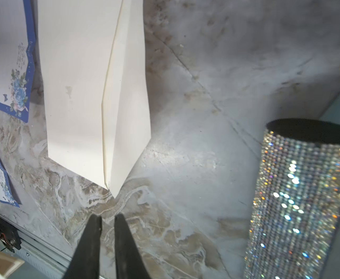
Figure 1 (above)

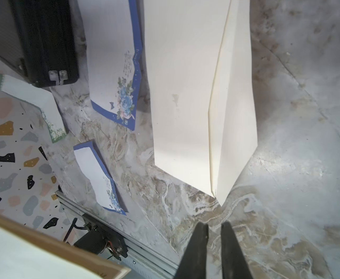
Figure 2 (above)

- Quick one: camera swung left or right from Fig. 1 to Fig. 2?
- left
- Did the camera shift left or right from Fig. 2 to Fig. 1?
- right
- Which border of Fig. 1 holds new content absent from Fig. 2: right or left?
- right
